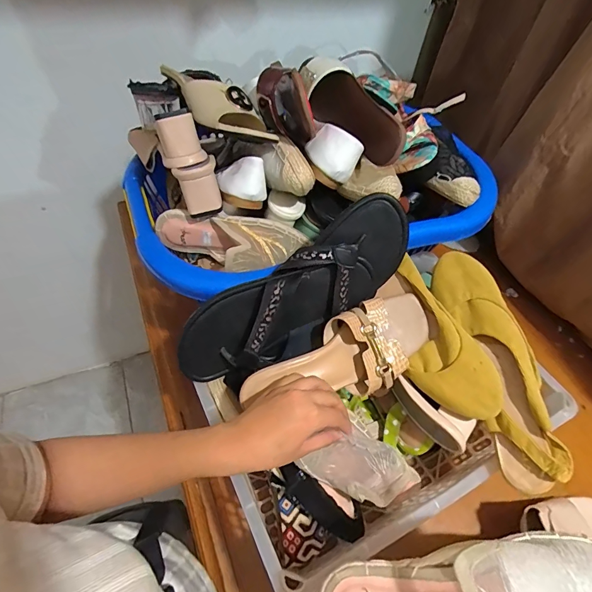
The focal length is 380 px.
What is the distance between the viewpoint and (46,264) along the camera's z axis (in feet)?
4.070

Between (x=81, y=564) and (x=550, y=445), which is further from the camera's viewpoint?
(x=550, y=445)

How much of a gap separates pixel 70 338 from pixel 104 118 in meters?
0.895

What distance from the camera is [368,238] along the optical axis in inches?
18.03

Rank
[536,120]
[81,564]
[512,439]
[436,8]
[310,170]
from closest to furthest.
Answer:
[81,564]
[512,439]
[310,170]
[536,120]
[436,8]

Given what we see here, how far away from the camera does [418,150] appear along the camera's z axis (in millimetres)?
554

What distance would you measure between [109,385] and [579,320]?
5.062 feet

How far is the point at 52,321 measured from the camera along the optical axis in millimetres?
1365

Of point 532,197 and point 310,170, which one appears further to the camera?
point 532,197

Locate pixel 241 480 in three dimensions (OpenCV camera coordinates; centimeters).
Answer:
(-6.2, 20.8, 42.5)

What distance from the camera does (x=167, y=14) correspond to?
25.48 inches

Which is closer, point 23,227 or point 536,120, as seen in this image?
point 536,120

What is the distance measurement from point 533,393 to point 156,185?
2.102 ft

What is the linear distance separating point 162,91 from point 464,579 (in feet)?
2.017

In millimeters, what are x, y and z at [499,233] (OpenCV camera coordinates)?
(401, -123, 742)

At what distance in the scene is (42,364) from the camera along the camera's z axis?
1411 mm

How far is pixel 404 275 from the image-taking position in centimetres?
47.6

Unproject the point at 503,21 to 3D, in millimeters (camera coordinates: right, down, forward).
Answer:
(428, -567, 773)

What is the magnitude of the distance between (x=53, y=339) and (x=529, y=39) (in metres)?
1.620

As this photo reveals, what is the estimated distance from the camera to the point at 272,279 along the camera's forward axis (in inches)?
17.95

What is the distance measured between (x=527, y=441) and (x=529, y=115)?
530 mm

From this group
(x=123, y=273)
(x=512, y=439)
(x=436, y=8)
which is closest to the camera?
(x=512, y=439)

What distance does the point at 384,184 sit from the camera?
487 mm
